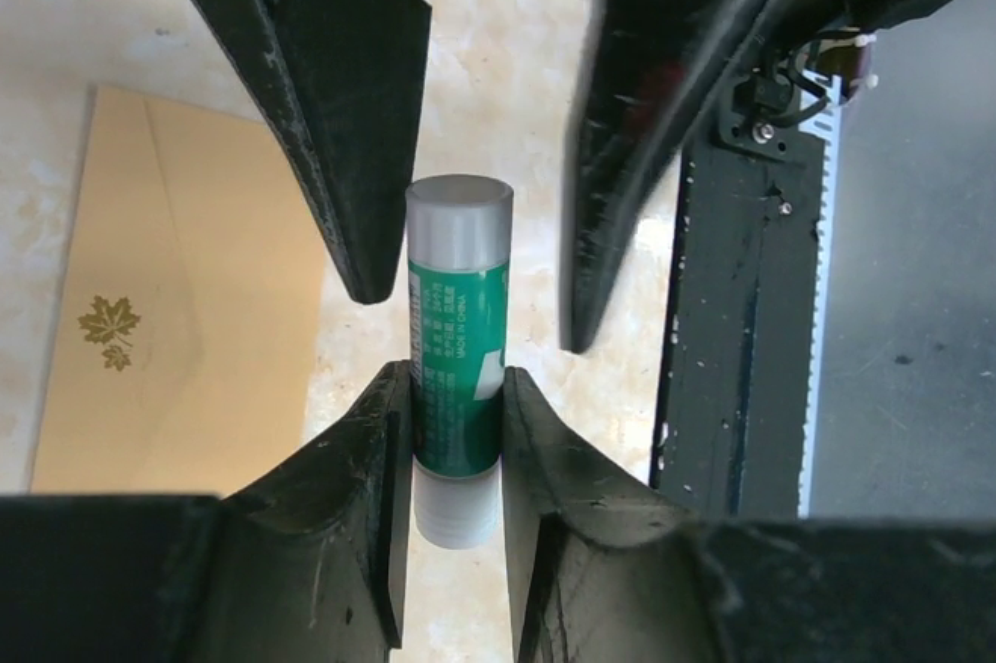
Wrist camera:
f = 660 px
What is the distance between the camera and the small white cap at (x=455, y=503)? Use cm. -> 14.0 cm
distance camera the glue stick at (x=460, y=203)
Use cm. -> 11.2 cm
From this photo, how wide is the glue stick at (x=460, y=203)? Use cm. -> 1.8 cm
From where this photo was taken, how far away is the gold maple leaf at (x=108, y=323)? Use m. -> 0.284 m
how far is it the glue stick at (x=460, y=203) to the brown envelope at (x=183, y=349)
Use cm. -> 22.5 cm
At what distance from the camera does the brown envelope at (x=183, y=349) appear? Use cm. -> 29.6 cm
